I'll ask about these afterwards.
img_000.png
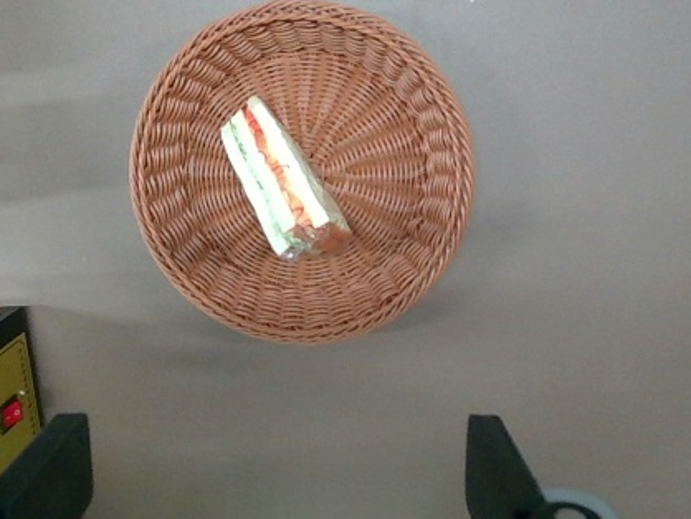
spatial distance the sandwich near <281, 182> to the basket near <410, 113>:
141 mm
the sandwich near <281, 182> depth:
502 mm
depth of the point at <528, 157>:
586 mm
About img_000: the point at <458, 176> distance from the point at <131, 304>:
337 mm
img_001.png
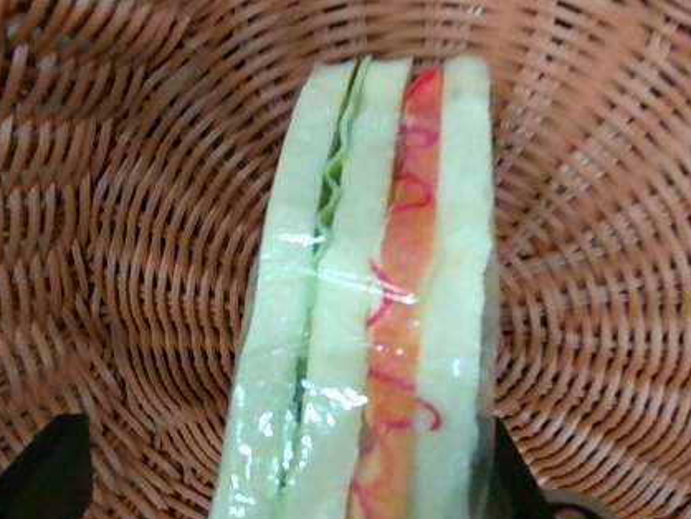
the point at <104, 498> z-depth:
221 mm
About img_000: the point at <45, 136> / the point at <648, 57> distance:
553 mm
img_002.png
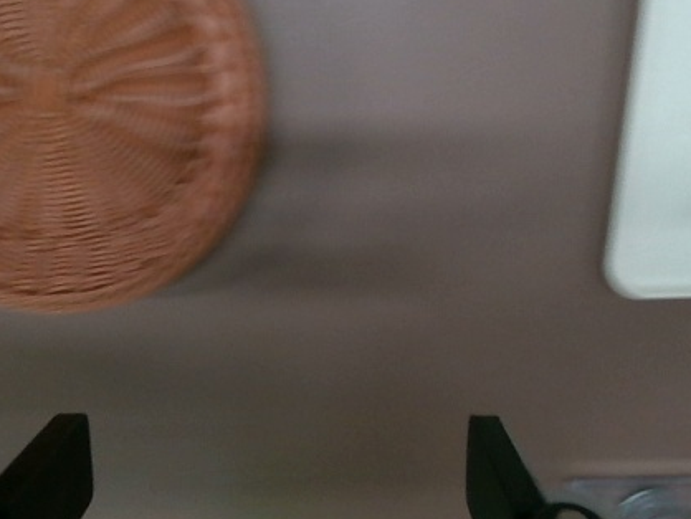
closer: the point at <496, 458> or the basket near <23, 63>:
the point at <496, 458>
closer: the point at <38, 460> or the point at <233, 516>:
the point at <38, 460>
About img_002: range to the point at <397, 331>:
519 mm
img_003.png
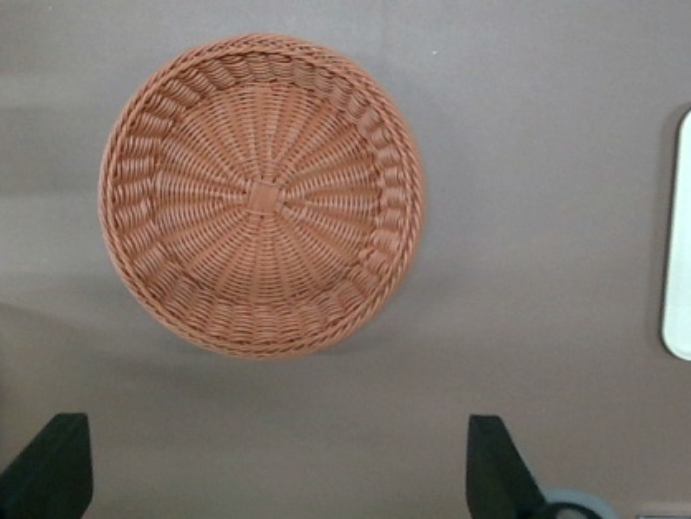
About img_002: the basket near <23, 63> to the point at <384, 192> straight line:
264 mm
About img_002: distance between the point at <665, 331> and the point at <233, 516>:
402 mm
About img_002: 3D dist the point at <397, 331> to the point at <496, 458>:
392 mm
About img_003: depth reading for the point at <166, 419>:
669 mm
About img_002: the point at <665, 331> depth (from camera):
530 mm
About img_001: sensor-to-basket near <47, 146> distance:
180 mm
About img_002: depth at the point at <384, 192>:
474 mm
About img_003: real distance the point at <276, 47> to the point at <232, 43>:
39 mm
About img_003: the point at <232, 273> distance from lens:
628 mm
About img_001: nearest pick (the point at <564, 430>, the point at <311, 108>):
the point at <311, 108>
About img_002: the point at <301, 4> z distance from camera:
420 mm
